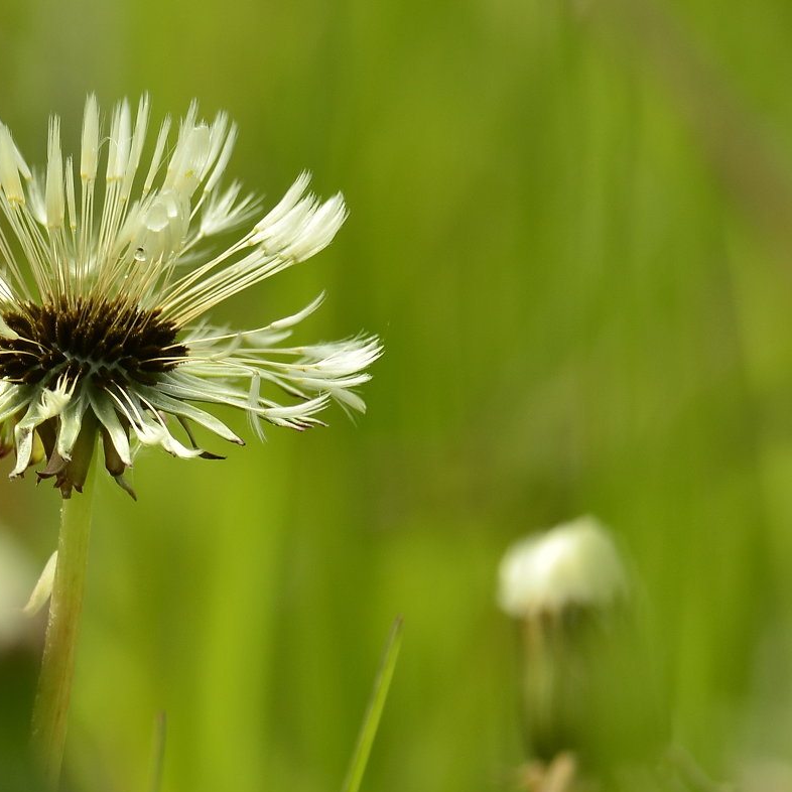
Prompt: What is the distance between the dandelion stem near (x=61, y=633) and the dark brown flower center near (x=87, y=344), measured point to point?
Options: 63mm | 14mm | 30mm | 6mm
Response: 30mm

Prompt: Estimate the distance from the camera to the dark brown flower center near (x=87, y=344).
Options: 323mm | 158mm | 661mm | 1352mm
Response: 158mm

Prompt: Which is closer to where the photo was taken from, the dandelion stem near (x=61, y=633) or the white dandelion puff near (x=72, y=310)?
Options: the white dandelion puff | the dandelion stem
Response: the dandelion stem

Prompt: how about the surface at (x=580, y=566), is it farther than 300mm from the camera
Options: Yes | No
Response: No

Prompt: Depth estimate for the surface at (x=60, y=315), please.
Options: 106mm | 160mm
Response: 160mm

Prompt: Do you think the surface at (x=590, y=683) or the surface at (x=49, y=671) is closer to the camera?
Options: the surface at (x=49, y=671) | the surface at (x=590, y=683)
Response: the surface at (x=49, y=671)

